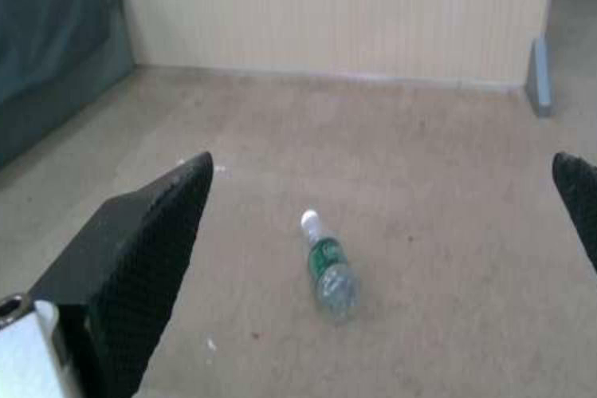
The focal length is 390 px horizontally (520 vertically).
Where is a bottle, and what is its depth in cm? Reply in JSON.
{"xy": [335, 281], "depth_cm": 51.8}
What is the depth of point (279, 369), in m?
0.495
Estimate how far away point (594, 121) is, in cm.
93.3
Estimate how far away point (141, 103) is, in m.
1.077
